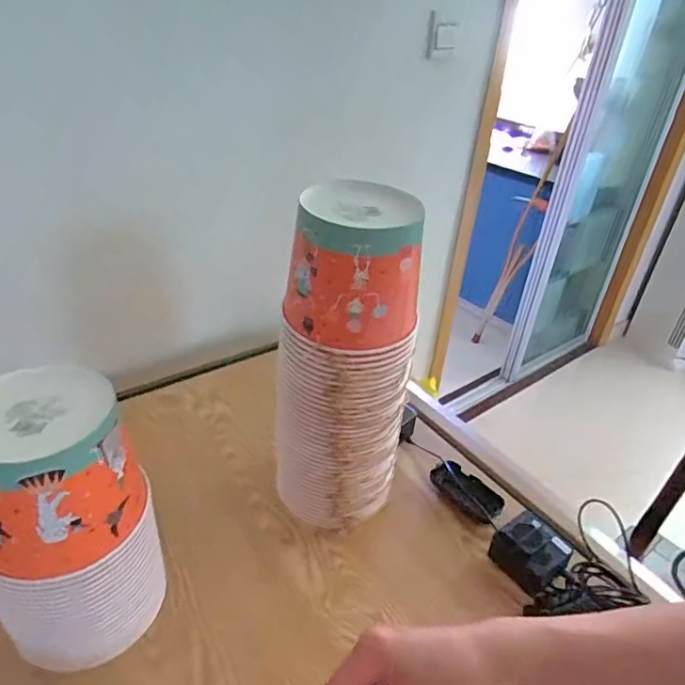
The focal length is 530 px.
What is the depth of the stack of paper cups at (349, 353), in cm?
62.8
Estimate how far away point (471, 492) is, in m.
0.756
